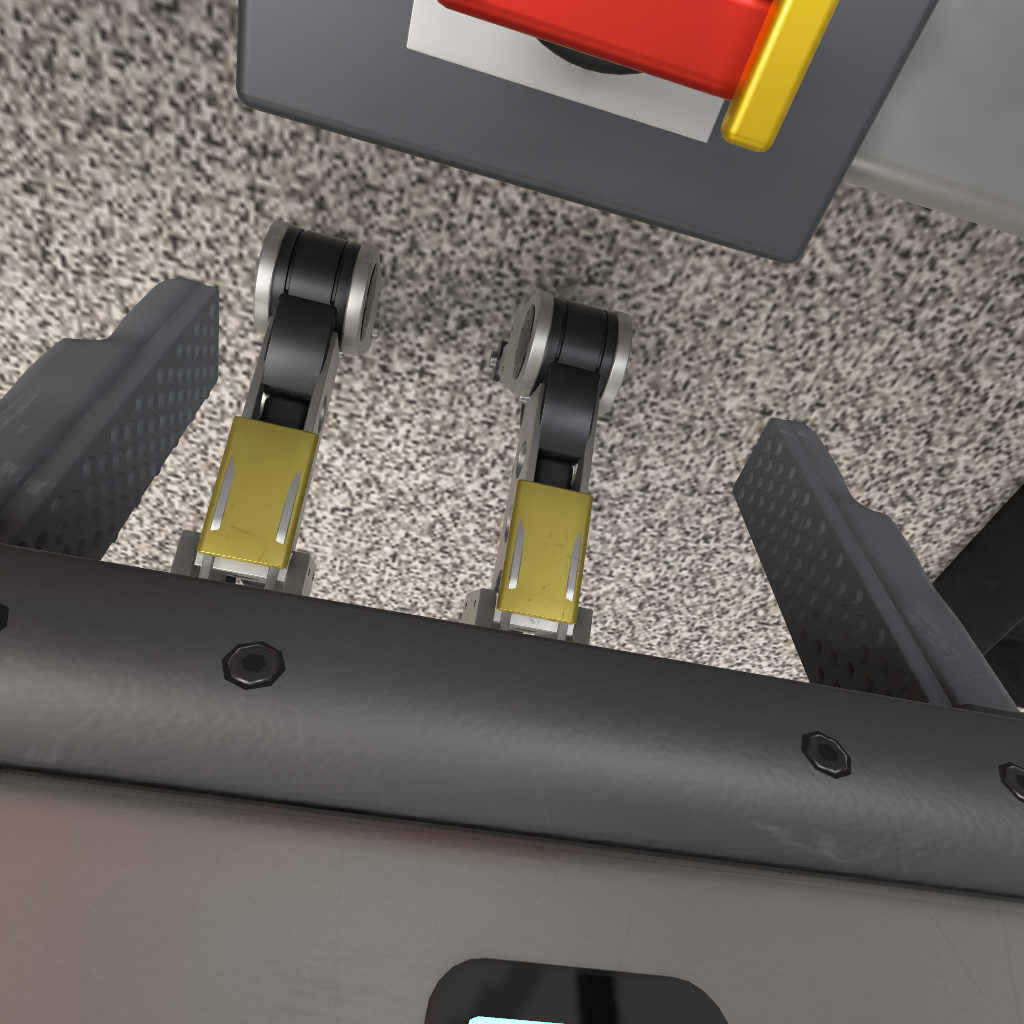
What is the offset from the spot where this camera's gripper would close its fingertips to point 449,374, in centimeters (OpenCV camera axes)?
(-10.0, -20.2, 106.0)

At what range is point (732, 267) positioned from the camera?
42.97 inches

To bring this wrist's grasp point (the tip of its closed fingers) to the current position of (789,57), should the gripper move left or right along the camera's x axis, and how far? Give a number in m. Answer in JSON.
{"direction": "right", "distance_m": 0.046}

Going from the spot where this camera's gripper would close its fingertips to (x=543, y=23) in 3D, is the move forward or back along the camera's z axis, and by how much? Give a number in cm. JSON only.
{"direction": "back", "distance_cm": 3.2}

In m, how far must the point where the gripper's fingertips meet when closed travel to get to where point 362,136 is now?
0.081

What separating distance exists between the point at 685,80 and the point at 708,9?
0.034 ft

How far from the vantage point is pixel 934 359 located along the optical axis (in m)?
1.186

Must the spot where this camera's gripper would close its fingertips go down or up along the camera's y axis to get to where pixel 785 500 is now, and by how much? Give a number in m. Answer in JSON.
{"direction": "down", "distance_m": 0.021}

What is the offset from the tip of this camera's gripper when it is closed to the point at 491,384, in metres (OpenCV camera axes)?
(-0.032, -0.188, 1.071)

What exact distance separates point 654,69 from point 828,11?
2.7cm

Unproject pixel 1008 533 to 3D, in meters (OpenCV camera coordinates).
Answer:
(0.910, 0.039, 1.353)

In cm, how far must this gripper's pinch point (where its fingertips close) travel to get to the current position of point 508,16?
6.5

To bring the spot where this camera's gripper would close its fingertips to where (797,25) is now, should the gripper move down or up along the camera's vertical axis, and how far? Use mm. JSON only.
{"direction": "up", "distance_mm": 51}

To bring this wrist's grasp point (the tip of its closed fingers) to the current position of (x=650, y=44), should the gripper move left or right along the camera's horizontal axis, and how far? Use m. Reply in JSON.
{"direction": "right", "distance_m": 0.025}

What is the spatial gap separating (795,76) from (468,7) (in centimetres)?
5.3

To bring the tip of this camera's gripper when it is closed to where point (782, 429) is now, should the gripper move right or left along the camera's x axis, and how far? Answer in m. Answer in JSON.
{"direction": "right", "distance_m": 0.057}

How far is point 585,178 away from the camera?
7.28 inches

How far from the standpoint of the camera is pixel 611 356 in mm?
664

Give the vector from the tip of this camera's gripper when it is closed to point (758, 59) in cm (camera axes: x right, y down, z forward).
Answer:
(4.2, -4.8, -3.4)

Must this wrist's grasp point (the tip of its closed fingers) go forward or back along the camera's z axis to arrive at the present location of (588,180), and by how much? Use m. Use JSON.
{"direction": "forward", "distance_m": 0.034}
